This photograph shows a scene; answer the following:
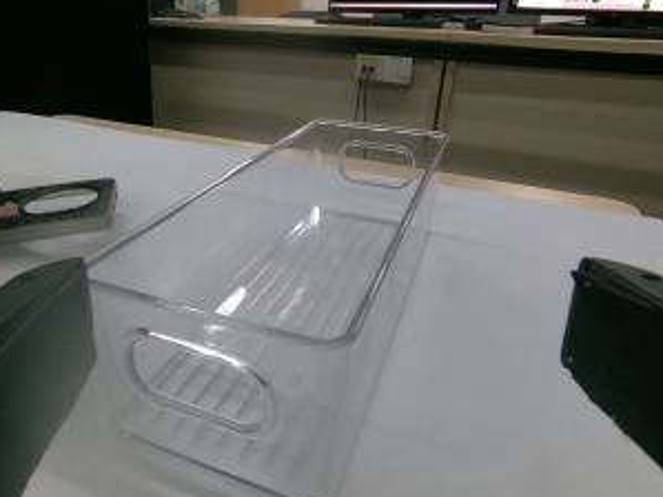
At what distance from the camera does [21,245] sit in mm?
311

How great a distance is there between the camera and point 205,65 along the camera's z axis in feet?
5.33

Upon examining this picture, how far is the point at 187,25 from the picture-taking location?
1550 mm

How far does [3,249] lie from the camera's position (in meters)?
0.30

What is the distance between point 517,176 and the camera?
59.37 inches

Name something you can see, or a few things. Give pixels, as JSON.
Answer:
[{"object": "case", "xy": [36, 211]}, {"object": "clear plastic bin", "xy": [280, 276]}]

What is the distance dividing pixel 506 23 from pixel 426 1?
0.28 metres

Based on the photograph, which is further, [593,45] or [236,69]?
[236,69]

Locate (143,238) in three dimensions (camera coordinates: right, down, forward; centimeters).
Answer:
(-7.6, -0.4, 18.6)

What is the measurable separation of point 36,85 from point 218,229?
3.686 ft

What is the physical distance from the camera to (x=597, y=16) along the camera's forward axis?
1509 mm

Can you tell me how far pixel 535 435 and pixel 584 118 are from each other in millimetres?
1389

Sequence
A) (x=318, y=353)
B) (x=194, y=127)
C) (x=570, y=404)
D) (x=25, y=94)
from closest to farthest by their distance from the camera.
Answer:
(x=318, y=353)
(x=570, y=404)
(x=25, y=94)
(x=194, y=127)

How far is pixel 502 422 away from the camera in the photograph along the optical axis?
211 millimetres

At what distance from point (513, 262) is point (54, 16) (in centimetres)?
122.8

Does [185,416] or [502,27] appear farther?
[502,27]

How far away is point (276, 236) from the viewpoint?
333 mm

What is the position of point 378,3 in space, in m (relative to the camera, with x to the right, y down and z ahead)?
(0.162, -0.875, 1.725)
